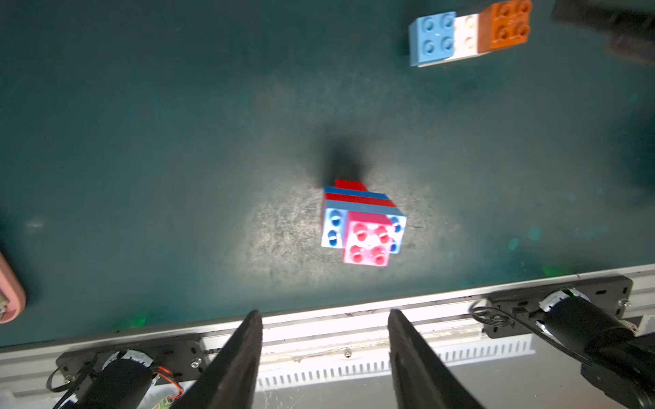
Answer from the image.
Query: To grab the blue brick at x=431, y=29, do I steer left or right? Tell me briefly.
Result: Going by the photo, right.
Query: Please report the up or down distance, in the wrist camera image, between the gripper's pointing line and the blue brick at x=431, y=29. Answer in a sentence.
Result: Jog 12.2 cm up.
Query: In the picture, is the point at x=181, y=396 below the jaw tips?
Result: Yes.
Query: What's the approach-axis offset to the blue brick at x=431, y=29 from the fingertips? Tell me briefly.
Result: 17.4 cm forward.
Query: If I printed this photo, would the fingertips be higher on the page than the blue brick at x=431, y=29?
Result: No.
